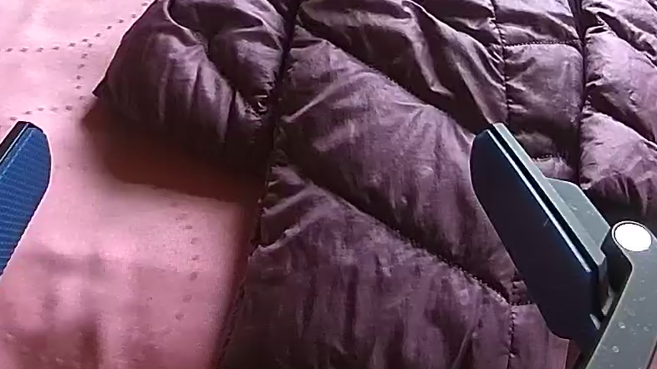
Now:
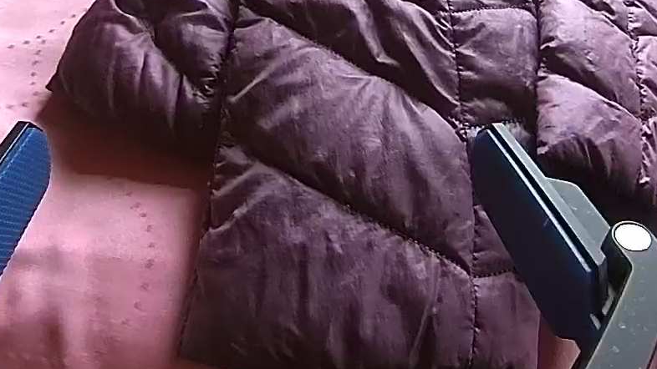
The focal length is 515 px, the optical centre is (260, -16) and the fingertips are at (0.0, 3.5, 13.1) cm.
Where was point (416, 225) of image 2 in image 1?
[463, 253]
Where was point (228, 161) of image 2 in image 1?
[281, 180]
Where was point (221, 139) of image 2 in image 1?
[275, 157]
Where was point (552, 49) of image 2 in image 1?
[597, 87]
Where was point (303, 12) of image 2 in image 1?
[360, 37]
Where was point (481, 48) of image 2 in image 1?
[530, 82]
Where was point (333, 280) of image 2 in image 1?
[380, 302]
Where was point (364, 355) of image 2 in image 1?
out of view
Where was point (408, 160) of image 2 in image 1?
[458, 189]
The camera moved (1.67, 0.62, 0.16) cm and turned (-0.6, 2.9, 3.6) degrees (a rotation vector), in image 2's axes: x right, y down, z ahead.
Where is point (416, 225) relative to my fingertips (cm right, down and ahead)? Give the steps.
In image 1: (463, 253)
Lens distortion: too large to triangulate
Estimated depth ≈ 16.7 cm
Right of the camera ≈ 5.7 cm
Down from the camera ≈ 8.8 cm
From the fingertips = (right, down, depth) - fingertips = (5.7, 8.8, 16.7) - (0.0, 3.5, 13.1) = (5.7, 5.3, 3.6) cm
Between the fingers? no
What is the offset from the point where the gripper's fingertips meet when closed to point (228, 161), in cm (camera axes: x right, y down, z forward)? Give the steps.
In image 1: (281, 180)
Lens distortion: too large to triangulate
Estimated depth ≈ 20.3 cm
Right of the camera ≈ -1.3 cm
Down from the camera ≈ 7.3 cm
From the fingertips = (right, down, depth) - fingertips = (-1.3, 7.3, 20.3) - (0.0, 3.5, 13.1) = (-1.3, 3.8, 7.2) cm
Between the fingers? no
